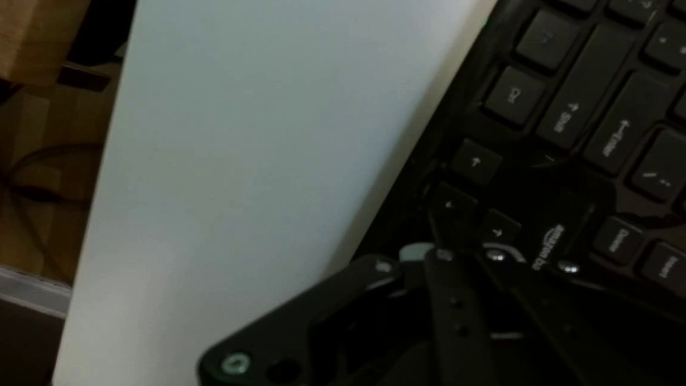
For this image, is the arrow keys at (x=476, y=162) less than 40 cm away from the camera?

yes

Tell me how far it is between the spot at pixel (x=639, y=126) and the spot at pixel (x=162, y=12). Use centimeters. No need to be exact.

approximately 20 cm

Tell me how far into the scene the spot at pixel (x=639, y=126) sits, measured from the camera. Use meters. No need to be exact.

approximately 0.16 m

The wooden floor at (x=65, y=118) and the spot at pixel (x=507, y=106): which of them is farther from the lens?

the wooden floor at (x=65, y=118)

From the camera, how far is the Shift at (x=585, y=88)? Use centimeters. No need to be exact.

approximately 16 cm

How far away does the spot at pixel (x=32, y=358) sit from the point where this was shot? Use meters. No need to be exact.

approximately 0.82 m

